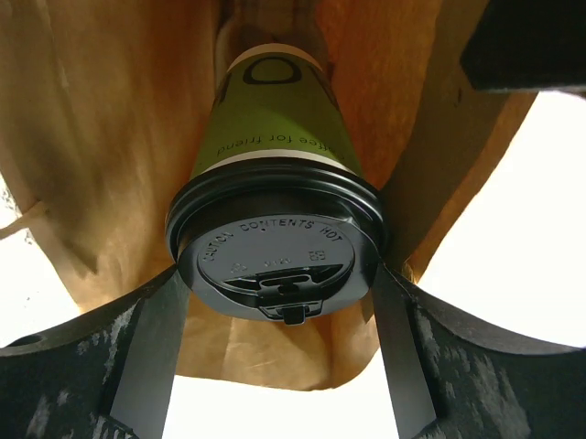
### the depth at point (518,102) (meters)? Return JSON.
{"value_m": 0.088}

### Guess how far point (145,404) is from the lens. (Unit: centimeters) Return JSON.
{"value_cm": 9.9}

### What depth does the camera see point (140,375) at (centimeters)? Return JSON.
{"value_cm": 9.7}

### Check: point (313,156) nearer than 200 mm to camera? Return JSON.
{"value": true}

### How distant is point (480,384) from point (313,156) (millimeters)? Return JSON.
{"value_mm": 80}

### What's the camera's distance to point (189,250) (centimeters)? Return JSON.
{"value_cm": 11.7}

